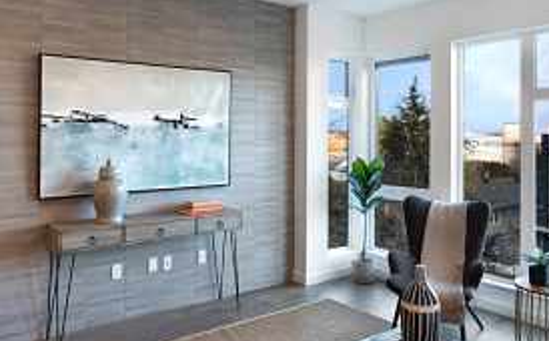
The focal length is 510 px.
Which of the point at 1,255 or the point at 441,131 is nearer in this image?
the point at 1,255

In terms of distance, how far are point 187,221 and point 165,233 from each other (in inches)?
7.6

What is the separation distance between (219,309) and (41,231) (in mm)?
1502

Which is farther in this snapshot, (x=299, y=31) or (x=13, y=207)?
(x=299, y=31)

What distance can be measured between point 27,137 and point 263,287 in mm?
2431

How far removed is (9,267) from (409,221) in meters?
2.89

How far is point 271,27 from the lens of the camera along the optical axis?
15.6 feet

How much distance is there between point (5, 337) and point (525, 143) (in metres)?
4.03

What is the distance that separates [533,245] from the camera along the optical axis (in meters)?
3.94

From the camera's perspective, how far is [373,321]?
4005 millimetres

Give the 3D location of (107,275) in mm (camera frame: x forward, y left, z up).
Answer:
(4024, 1233, -761)

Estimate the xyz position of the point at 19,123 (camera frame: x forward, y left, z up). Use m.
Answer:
(3.60, 1.73, 0.34)

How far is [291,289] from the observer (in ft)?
15.9

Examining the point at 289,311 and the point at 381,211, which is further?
the point at 381,211

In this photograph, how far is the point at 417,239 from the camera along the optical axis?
3.94 metres

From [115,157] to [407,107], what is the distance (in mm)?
2799

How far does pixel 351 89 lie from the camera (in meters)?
5.30

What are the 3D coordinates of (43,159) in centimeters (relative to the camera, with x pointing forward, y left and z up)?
(364, 158, 10)

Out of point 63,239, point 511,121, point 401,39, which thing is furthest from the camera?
point 401,39

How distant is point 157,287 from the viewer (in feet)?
14.0

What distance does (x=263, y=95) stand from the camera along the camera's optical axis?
4779mm

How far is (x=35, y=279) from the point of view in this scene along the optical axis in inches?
148

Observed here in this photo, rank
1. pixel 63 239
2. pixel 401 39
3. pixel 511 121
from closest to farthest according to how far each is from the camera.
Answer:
pixel 63 239 < pixel 511 121 < pixel 401 39
